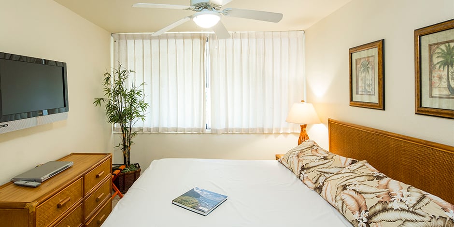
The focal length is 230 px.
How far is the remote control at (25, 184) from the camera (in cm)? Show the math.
Edges: (13, 182), (39, 185)
True size across the line of sight ≈ 20.6 cm
Size in the image = sqrt((39 - 13)^2 + (185 - 182)^2) = 26 px
Depth = focal length * true size / size in the image = 230 * 20.6 / 26 = 182.2 cm
